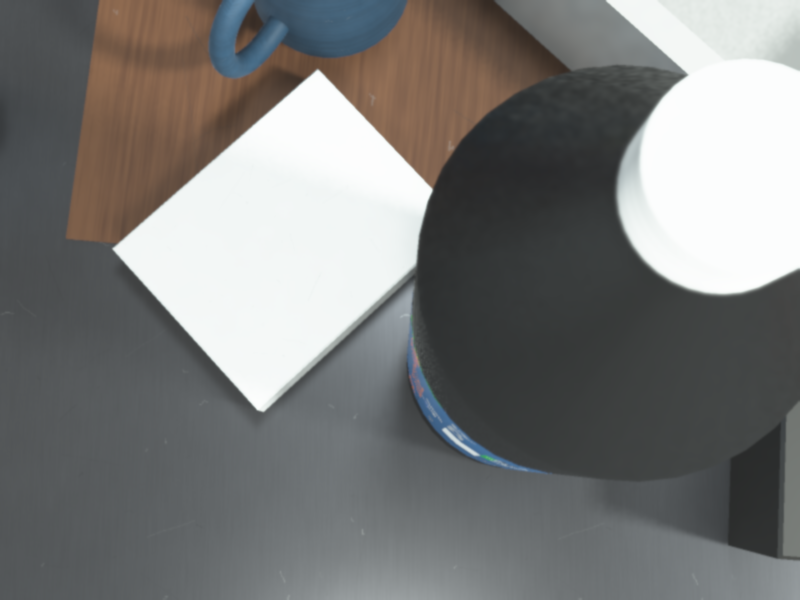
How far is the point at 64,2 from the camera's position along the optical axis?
1.560 ft

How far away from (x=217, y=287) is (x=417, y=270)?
8.98 inches

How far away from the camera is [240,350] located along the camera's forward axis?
1.417ft

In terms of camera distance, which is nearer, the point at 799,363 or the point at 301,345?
the point at 799,363

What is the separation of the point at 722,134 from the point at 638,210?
15 millimetres

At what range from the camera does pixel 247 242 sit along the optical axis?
17.26 inches

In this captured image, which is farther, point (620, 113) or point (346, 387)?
point (346, 387)

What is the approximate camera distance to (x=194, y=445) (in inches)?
17.62

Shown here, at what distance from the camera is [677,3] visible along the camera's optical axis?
0.47 metres

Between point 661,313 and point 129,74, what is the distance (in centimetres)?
35.5

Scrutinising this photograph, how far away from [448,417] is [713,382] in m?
0.12

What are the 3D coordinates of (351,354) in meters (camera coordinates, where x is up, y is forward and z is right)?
(-0.023, 0.453, -0.021)

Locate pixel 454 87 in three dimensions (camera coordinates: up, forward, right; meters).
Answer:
(0.093, 0.470, 0.024)

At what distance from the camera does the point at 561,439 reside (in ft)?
0.68

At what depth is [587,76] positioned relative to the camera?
218mm

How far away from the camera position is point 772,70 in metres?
0.15

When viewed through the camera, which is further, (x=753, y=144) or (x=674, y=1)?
(x=674, y=1)
